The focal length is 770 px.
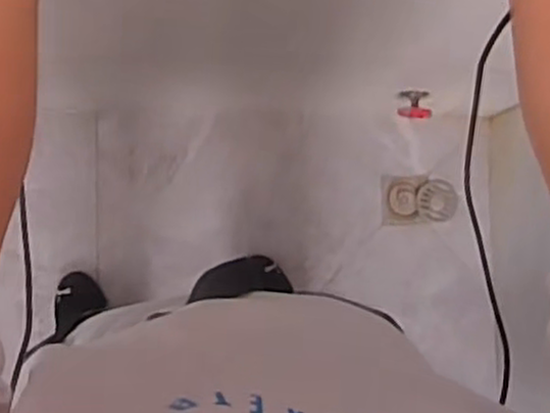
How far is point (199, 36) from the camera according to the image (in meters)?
1.468

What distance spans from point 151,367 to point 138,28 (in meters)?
1.109

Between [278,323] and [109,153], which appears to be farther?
[109,153]

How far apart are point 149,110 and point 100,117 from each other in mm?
95

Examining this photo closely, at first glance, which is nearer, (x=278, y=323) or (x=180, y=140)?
(x=278, y=323)

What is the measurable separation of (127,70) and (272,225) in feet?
1.355

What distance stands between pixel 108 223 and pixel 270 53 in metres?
0.457

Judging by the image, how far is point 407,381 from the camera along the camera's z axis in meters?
0.482

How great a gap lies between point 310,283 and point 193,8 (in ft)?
1.917

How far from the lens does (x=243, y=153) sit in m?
1.508

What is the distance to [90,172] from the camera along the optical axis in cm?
150.7

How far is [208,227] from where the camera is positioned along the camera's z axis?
4.977 feet

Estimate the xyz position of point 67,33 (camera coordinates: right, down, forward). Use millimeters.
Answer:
(-385, -321, 1441)

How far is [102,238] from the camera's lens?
1.513 metres

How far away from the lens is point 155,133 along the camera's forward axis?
150.8cm

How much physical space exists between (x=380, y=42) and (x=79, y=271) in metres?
0.738

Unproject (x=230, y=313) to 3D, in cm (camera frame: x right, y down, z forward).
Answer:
(-3.4, 8.0, 57.9)

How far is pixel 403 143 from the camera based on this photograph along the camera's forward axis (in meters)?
1.577

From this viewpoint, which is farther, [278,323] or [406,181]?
[406,181]

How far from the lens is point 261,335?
54.7cm

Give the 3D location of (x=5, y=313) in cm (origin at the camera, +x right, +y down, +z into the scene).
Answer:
(-51.2, 20.3, 147.7)
